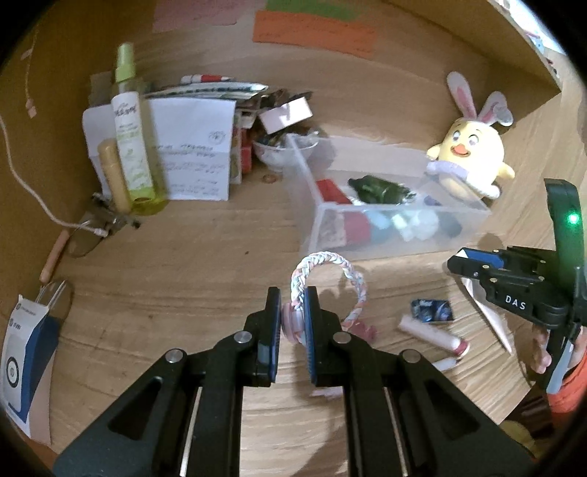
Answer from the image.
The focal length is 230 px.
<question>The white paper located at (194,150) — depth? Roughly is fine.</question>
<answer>around 0.24 meters</answer>
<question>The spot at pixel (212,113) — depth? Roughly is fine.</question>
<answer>around 0.21 meters</answer>
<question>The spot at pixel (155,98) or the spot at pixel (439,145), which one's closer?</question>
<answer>the spot at pixel (155,98)</answer>
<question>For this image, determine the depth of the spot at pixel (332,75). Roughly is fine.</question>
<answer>around 0.31 meters</answer>
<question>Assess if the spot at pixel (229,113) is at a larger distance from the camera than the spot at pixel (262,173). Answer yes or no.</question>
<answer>no</answer>
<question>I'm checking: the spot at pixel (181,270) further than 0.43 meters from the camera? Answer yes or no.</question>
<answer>no</answer>
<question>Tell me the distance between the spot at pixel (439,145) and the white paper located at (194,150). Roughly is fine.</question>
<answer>around 0.49 meters</answer>
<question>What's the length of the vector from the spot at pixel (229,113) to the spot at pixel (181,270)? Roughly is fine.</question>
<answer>around 0.17 meters</answer>
